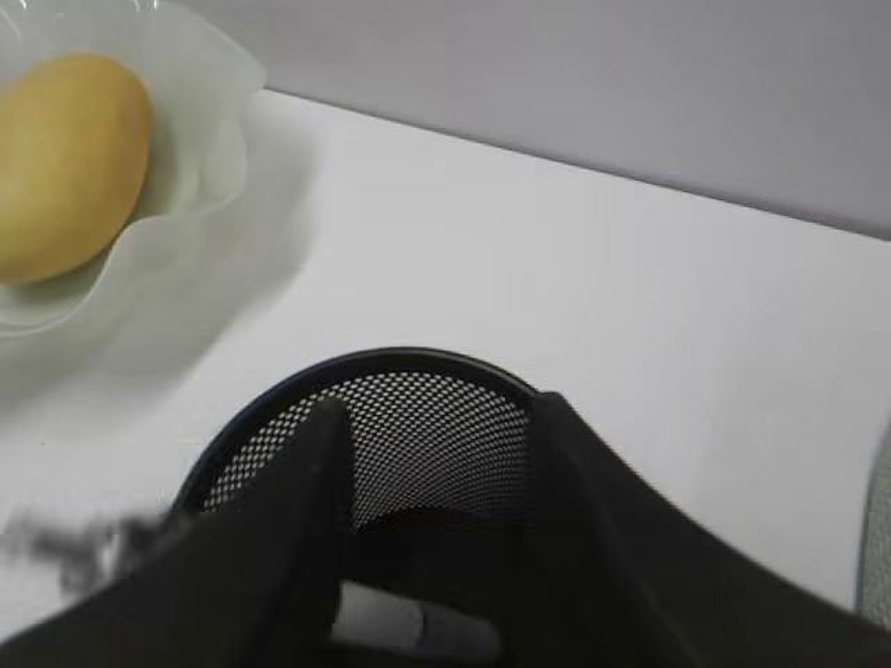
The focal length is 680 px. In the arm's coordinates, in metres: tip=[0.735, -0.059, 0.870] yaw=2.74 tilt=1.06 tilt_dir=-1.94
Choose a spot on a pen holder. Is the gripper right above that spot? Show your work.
Pen holder: at (418, 404)
Where the gripper would land: (459, 580)
Offset right in the picture ≈ -0.007 m
Offset up in the picture ≈ 0.027 m
Picture right, in the arm's axes = (cos(yaw), sin(yaw)) = (cos(2.74), sin(2.74)) = (-0.920, 0.391)
Picture up, in the arm's axes = (-sin(yaw), cos(yaw)) = (-0.391, -0.920)
Move = offset right × picture right + offset up × picture up = -0.007 × (-0.920, 0.391) + 0.027 × (-0.391, -0.920) = (-0.004, -0.028) m
Target = tip + move = (0.735, -0.059) + (-0.004, -0.028) = (0.731, -0.087) m
Distance to move = √((-0.004)² + (-0.028)²) = 0.028 m
Lined up (within 0.02 m)? 0.028 ≥ 0.02, so no
